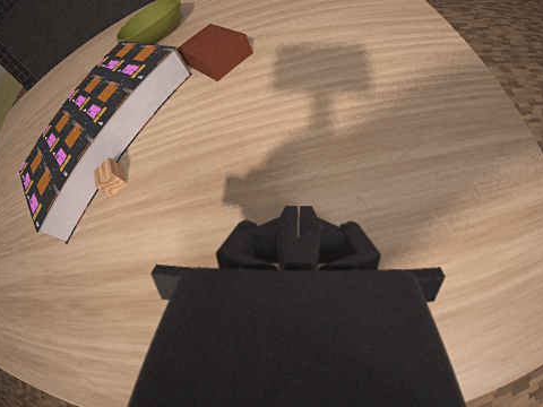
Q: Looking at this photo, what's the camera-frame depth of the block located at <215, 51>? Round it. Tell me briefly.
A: I'd say 20 cm.
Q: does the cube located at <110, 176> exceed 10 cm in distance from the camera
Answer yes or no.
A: Yes
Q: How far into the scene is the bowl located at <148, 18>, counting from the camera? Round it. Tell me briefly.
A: Maybe 30 cm.
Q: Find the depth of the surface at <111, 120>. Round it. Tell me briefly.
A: Roughly 19 cm.
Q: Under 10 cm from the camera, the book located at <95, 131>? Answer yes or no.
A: No
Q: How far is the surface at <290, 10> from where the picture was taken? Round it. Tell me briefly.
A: Maybe 24 cm.
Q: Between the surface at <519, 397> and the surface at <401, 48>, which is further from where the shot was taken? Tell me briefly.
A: The surface at <519, 397> sits farther back.
